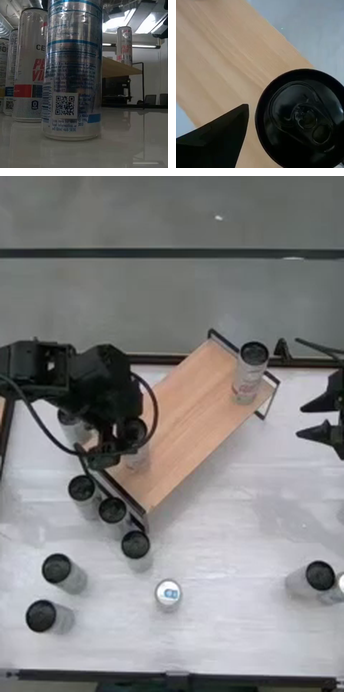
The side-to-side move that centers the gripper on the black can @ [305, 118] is 0.5 centimetres right.
